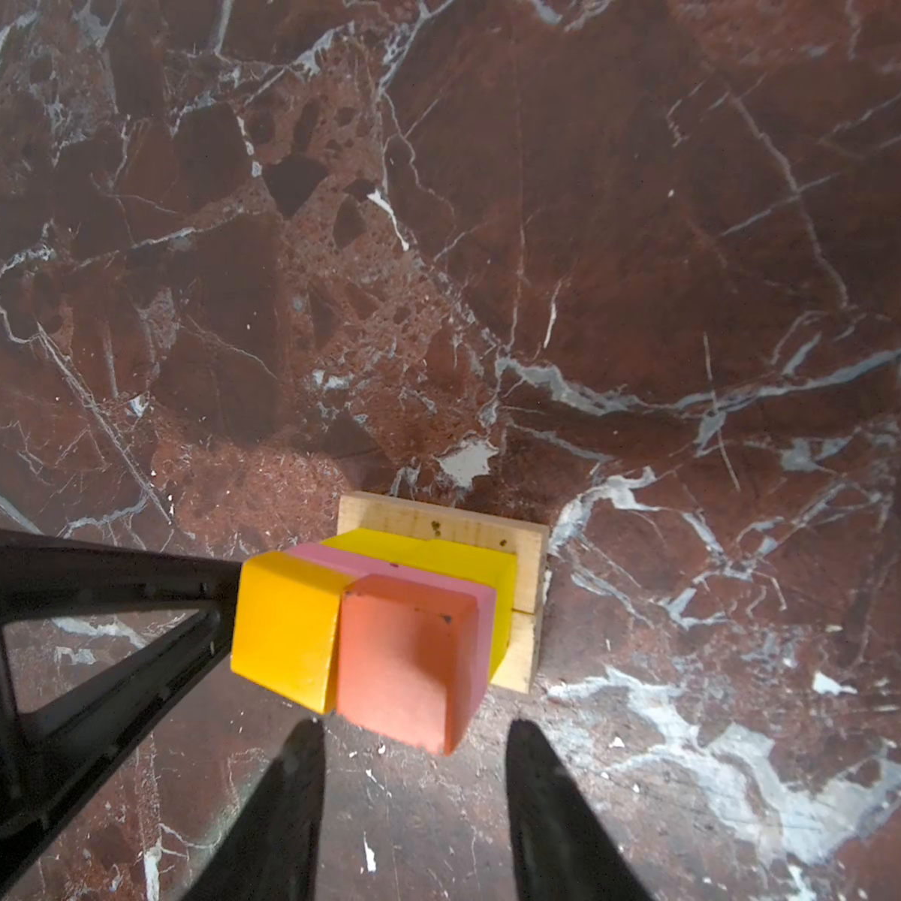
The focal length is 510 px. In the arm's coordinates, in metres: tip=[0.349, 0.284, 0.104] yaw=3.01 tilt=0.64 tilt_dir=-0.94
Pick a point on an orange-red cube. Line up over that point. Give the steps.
Orange-red cube: pixel (406, 655)
Where the gripper would land: (439, 702)
Gap right in the image ~ -0.008 m
Gap up in the image ~ 0.009 m
Image right, in the arm's axes = (cos(yaw), sin(yaw)) = (cos(3.01), sin(3.01)) = (-0.991, 0.131)
Image up, in the arm's axes = (-sin(yaw), cos(yaw)) = (-0.131, -0.991)
Move = gap right * image right + gap up * image up = -0.008 * (-0.991, 0.131) + 0.009 * (-0.131, -0.991) = (0.007, -0.010) m
Target = tip + move = (0.349, 0.284) + (0.007, -0.010) = (0.356, 0.274) m
Distance to move = sqrt(0.007**2 + (-0.010)**2) = 0.012 m
Already lined up (within 0.02 m)? 0.012 < 0.02, so yes
